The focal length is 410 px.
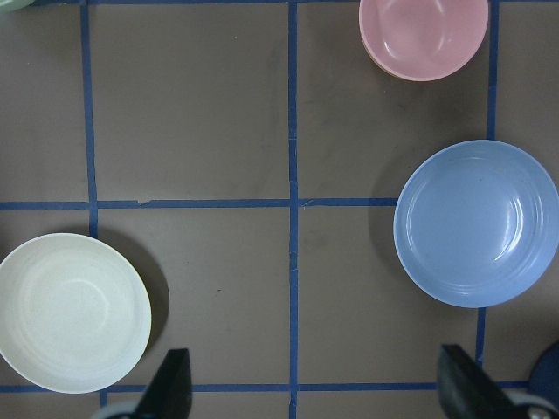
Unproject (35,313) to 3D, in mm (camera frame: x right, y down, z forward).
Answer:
(-309, 131, 508)

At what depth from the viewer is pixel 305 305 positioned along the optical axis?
0.513 meters

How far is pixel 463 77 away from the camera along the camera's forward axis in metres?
0.483

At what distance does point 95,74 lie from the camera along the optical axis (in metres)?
0.483

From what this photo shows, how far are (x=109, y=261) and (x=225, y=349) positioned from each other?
18.2cm

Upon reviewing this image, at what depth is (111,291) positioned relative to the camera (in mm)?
505

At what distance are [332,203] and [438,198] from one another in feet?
0.419

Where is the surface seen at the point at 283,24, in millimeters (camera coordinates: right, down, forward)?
(2, -218, 476)

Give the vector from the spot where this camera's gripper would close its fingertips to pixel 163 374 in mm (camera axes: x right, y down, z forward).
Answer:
(-48, -6, -35)

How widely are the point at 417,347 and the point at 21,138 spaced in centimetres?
55.7

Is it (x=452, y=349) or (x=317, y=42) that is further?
(x=317, y=42)

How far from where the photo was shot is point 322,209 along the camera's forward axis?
50.1 centimetres

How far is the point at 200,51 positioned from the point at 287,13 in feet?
0.367

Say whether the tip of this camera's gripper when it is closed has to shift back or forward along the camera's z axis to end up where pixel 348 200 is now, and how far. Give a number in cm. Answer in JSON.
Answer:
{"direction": "forward", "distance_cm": 33.9}

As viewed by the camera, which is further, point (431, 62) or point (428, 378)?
point (428, 378)

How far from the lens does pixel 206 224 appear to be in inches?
19.79

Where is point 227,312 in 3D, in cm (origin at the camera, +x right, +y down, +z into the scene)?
(-6.8, 13.1, 51.5)

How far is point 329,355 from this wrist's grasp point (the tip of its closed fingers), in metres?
0.387

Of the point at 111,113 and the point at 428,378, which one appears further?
the point at 428,378

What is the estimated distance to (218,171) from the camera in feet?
1.625

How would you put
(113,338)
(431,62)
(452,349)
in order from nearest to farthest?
(452,349), (431,62), (113,338)

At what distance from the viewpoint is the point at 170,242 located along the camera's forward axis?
0.505 m

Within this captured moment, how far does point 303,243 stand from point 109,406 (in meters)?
0.331

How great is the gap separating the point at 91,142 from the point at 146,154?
0.222ft

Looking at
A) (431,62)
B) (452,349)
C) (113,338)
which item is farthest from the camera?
(113,338)

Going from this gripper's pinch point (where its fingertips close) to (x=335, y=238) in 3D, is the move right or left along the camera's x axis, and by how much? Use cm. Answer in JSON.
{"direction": "right", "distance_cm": 5.6}

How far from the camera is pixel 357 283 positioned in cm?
51.1
